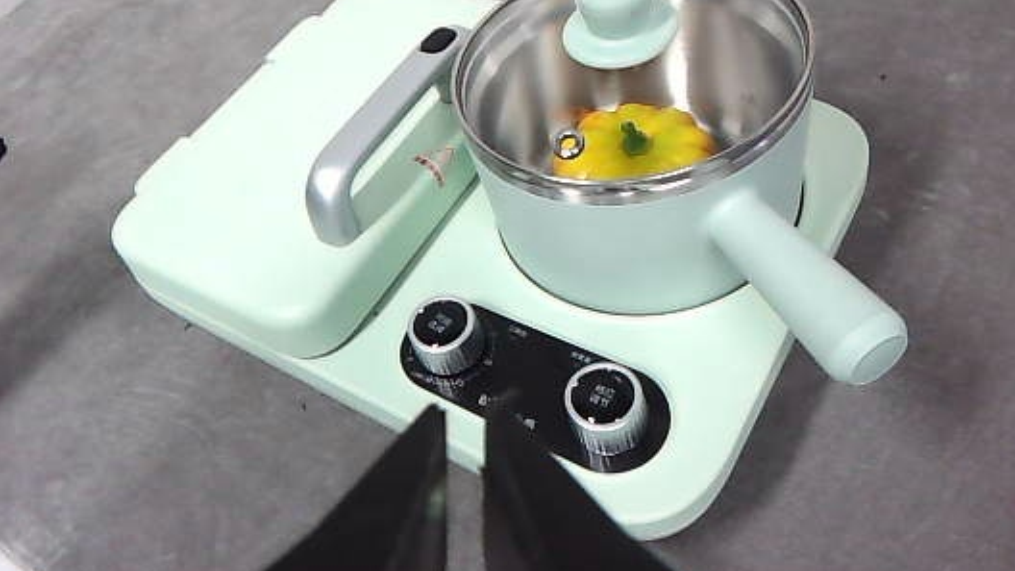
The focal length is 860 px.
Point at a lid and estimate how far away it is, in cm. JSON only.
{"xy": [621, 6], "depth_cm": 35.8}
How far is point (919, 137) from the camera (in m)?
0.496
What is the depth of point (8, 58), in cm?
81.9
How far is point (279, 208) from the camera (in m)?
0.462
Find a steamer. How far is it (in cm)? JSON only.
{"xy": [641, 248], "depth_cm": 36.7}
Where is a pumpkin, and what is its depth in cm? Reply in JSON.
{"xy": [637, 143], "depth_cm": 39.8}
